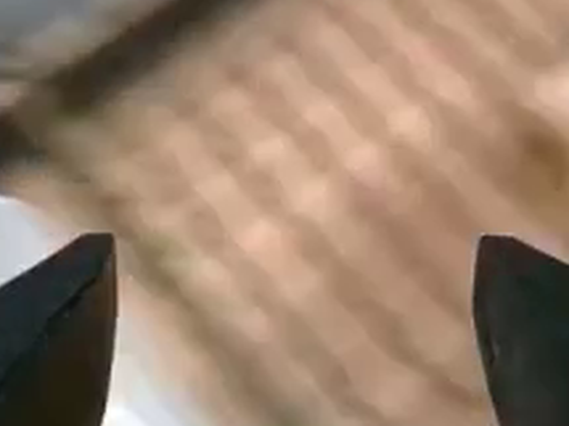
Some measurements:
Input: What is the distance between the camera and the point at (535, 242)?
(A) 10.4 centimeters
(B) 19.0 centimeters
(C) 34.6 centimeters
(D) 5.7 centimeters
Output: C
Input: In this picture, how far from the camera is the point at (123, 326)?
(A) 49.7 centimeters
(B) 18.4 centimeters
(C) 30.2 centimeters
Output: C
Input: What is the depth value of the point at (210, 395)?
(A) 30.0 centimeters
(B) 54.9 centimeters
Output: A
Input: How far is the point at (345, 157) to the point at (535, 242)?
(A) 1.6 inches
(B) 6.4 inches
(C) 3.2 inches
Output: C
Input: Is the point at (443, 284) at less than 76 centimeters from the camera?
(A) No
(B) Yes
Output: B
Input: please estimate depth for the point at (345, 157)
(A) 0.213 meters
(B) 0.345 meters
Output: B
